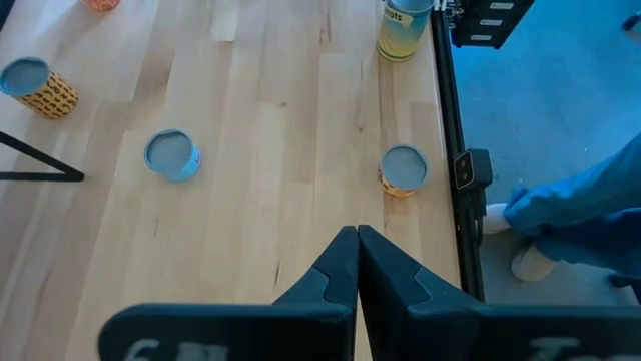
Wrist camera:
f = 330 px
Question: the blue-labelled can at [172, 154] broader than 40 millimeters
A. Yes B. No
Answer: A. Yes

Question: Estimate depth: the blue-labelled can at [172, 154].
A. 269 millimeters B. 165 millimeters C. 436 millimeters
Answer: C. 436 millimeters

